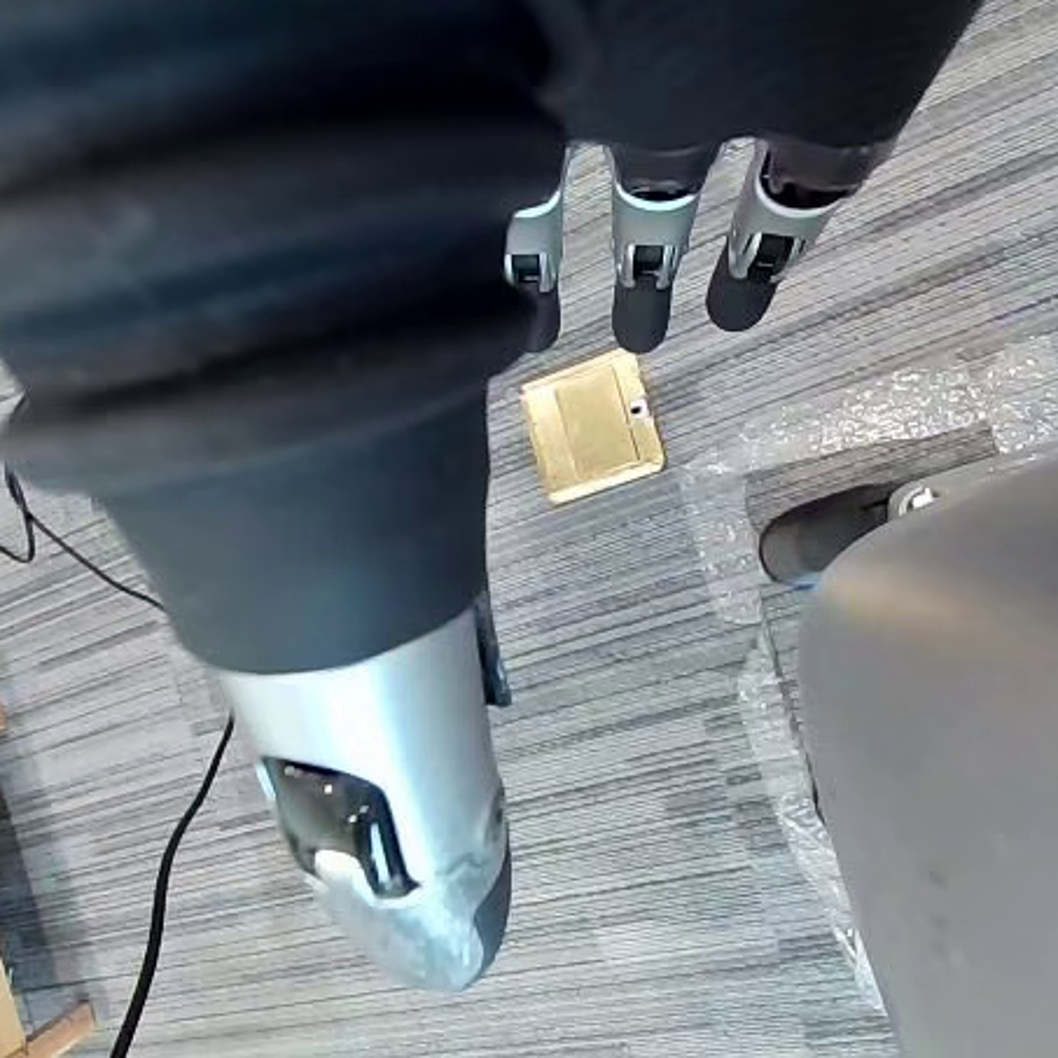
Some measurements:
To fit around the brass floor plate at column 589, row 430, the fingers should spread 10.6cm.
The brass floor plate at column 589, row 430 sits 61.2cm from the camera.
